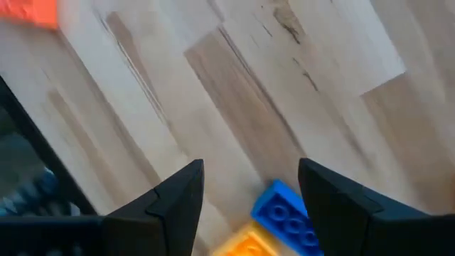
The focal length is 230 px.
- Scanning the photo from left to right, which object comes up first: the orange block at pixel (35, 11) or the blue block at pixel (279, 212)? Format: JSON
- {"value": "the orange block"}
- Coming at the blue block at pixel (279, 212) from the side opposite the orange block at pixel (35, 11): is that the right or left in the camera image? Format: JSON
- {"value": "right"}
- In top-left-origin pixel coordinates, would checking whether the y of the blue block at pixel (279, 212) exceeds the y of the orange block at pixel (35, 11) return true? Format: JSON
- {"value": "yes"}
